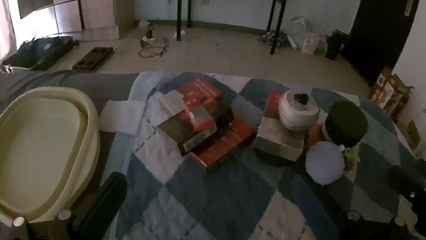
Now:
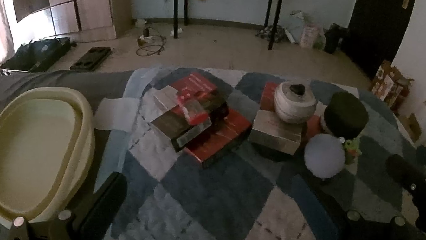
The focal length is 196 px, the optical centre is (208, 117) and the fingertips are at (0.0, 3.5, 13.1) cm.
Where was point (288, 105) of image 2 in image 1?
[292, 114]
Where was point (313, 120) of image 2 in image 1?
[314, 128]
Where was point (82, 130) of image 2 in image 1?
[87, 132]
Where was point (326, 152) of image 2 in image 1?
[327, 159]
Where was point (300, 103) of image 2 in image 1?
[303, 112]
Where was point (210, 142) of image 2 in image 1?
[214, 147]
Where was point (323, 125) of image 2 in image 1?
[324, 133]
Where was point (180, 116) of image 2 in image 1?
[185, 121]
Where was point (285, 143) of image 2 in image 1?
[287, 150]
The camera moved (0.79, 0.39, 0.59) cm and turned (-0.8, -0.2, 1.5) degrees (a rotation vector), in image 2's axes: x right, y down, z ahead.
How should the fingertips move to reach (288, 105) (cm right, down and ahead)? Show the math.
Match in image 1: (292, 114)
Lens distortion: small
Without the rotation = (292, 114) rotated by (0.8, 0.2, -1.5) degrees = (293, 109)
Parallax in x = 293 - 288 = 5 px, too small to triangulate
Depth ≈ 19.4 cm
Right of the camera ≈ 8.5 cm
Down from the camera ≈ -1.3 cm
From the fingertips = (right, down, depth) - fingertips = (8.5, -1.3, 19.4) - (0.0, 3.5, 13.1) = (8.5, -4.8, 6.3) cm
Between the fingers? no
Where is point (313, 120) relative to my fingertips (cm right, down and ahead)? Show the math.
Match in image 1: (314, 128)
Lens distortion: too large to triangulate
Depth ≈ 28.7 cm
Right of the camera ≈ 17.2 cm
Down from the camera ≈ 0.4 cm
From the fingertips = (right, down, depth) - fingertips = (17.2, 0.4, 28.7) - (0.0, 3.5, 13.1) = (17.2, -3.1, 15.6) cm
Between the fingers? no
